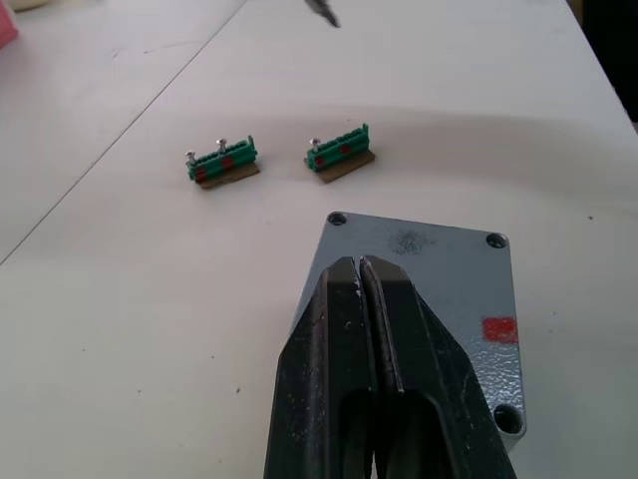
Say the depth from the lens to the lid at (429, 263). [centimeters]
14.0
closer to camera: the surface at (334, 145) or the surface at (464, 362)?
surface at (464, 362)
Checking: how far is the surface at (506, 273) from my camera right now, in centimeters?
13.6
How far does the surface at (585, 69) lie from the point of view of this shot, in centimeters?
35.6
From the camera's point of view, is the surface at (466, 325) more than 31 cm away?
nope
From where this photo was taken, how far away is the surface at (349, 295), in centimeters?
7.3
